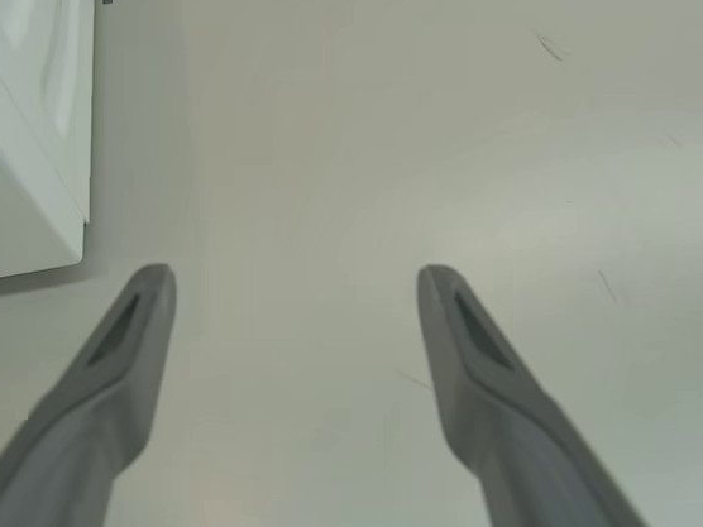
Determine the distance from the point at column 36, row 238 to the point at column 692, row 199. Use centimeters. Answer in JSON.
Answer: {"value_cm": 51}
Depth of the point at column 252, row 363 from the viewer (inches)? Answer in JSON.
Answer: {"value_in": 18}
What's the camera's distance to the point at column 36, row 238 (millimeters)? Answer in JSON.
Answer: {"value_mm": 411}
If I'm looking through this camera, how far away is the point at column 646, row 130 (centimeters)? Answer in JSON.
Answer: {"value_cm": 57}
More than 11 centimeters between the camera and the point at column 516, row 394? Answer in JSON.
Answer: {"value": false}
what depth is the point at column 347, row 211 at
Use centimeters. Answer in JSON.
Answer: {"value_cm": 52}
